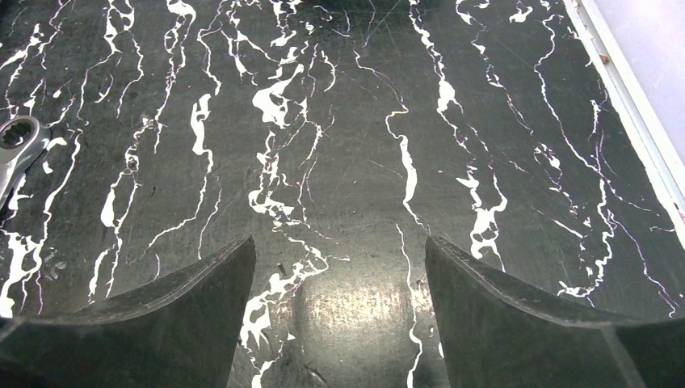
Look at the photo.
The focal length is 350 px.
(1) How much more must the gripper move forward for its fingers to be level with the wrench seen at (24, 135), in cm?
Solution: Approximately 12.3 cm.
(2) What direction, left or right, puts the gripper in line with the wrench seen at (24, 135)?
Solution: Pretty sure it's left.
